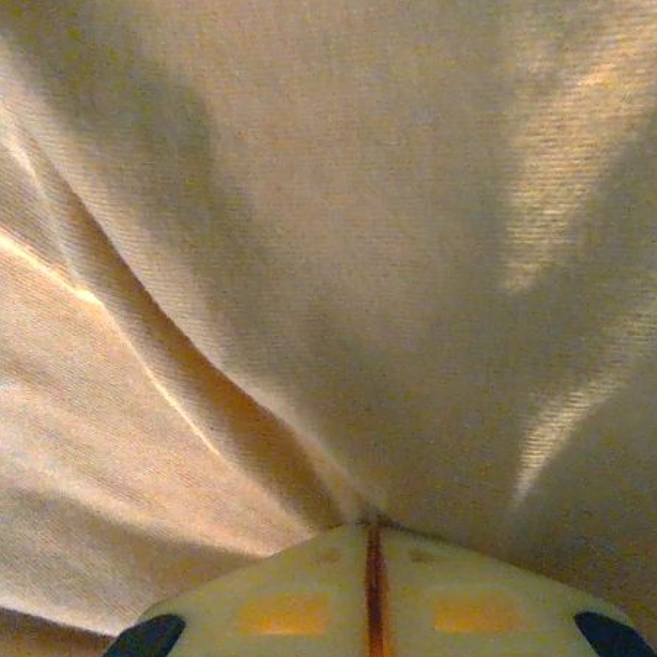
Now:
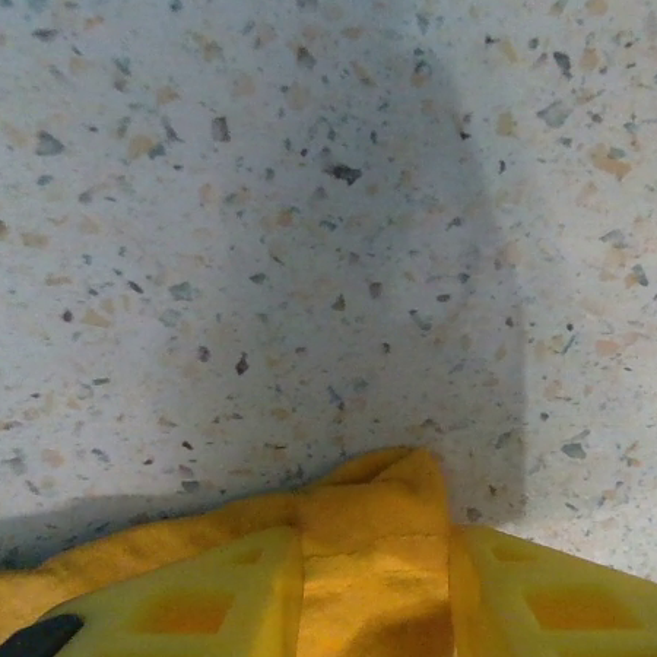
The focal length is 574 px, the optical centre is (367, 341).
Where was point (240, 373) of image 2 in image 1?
moved
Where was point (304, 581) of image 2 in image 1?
moved
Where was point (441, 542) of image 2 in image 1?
moved
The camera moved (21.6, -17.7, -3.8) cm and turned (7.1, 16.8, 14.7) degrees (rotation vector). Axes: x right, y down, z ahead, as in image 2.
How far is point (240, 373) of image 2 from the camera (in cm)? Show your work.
In image 1: it moved, so can't triangulate
Depth ≈ 8.8 cm
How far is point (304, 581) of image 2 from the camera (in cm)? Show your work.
In image 1: it moved, so can't triangulate
Depth ≈ 9.2 cm
